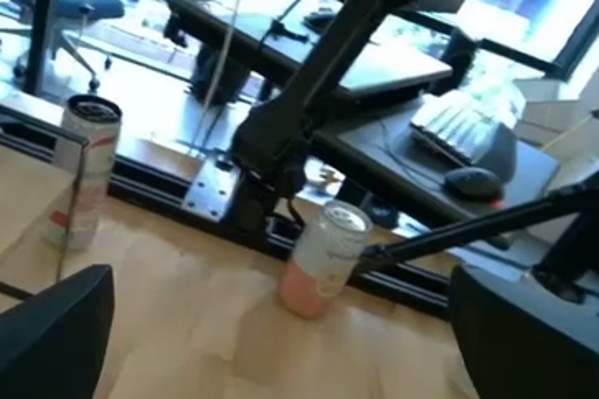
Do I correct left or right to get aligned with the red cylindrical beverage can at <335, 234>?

right

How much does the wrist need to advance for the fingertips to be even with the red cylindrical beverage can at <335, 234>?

roughly 40.1cm

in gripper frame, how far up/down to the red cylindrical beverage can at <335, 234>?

17.0cm down

